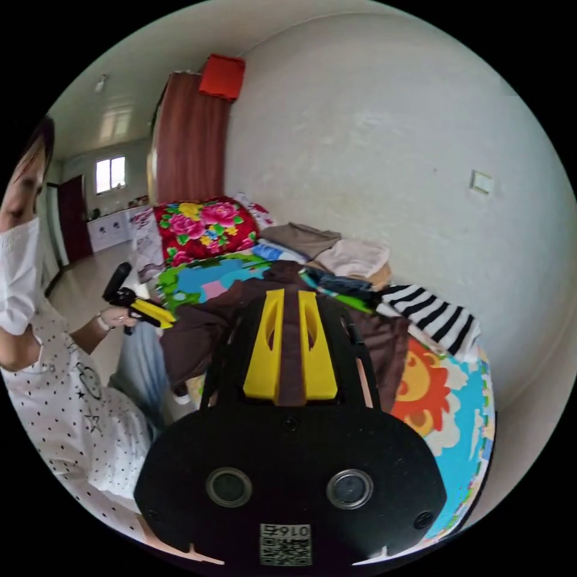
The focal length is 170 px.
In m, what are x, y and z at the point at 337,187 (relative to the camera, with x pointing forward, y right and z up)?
(1.143, 0.358, 0.829)

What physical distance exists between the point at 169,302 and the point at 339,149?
60.21 inches

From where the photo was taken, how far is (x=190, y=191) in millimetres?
1600

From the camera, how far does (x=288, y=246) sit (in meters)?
1.152

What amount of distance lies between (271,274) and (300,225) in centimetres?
60.0

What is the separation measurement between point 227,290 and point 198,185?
1.687 m

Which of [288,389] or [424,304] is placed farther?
[424,304]

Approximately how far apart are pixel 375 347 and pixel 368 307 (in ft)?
0.984

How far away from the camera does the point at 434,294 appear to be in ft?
3.134

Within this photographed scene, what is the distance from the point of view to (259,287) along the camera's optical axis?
918 millimetres

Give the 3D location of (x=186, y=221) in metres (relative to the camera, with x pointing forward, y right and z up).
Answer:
(1.159, -0.854, 0.596)

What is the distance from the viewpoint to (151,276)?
35.36 inches

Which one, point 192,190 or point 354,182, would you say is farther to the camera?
point 192,190

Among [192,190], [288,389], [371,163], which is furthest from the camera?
[192,190]

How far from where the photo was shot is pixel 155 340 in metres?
0.661

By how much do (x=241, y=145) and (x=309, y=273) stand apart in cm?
179.1

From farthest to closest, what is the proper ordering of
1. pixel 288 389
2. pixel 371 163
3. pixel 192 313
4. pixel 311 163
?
pixel 311 163 > pixel 371 163 > pixel 192 313 > pixel 288 389

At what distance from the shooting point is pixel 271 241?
125.2cm

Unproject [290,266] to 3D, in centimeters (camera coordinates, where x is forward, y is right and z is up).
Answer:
(107.8, -0.5, 18.0)

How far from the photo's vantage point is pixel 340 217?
4.061 feet

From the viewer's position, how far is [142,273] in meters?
0.849

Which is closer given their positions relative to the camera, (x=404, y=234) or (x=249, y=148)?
(x=404, y=234)

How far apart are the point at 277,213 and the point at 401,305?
1422 mm
